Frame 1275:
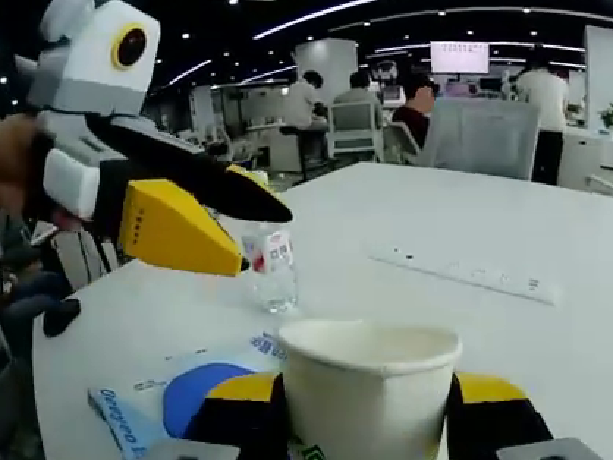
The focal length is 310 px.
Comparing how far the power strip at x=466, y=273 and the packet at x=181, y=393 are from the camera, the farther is the power strip.
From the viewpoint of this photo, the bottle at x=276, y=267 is 14.8 inches away.
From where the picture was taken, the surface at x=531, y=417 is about 2.3 inches away.
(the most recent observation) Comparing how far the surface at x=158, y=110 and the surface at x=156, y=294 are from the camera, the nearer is the surface at x=156, y=294.
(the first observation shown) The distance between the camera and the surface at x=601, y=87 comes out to 106.8 inches.
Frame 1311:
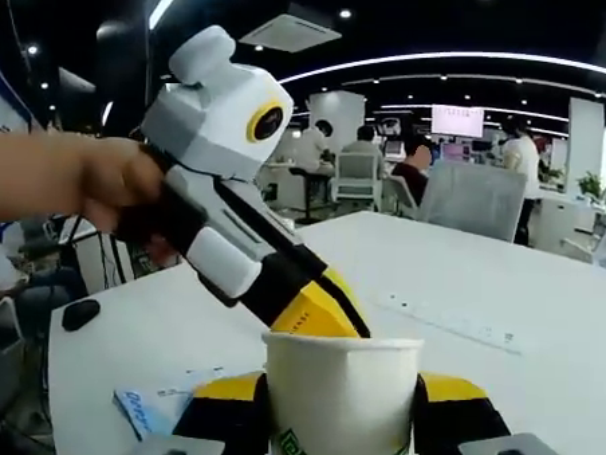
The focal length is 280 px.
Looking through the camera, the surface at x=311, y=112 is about 213.9 inches away.
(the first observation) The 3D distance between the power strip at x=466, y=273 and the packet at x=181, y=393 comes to 15.8 inches.
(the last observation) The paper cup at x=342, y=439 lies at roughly 2.7 inches from the camera.
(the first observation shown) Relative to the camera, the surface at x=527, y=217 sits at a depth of 21.5 inches.
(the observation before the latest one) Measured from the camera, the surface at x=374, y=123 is 106.2 inches away.
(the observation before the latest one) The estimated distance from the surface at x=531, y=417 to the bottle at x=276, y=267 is 13.1 inches.
